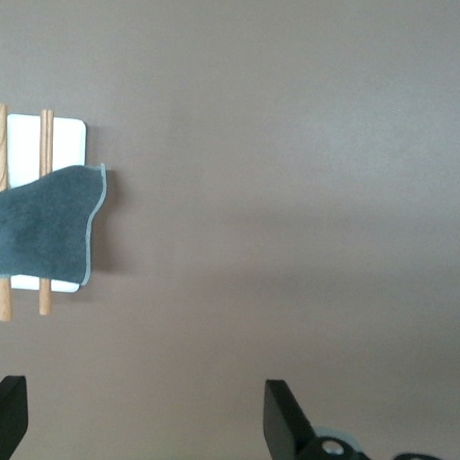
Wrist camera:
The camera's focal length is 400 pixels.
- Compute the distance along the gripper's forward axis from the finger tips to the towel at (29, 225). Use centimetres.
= 29
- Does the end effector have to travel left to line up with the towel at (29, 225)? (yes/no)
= yes
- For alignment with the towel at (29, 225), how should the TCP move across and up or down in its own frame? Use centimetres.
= 15 to the left, then 6 up
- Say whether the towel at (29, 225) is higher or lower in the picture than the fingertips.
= higher
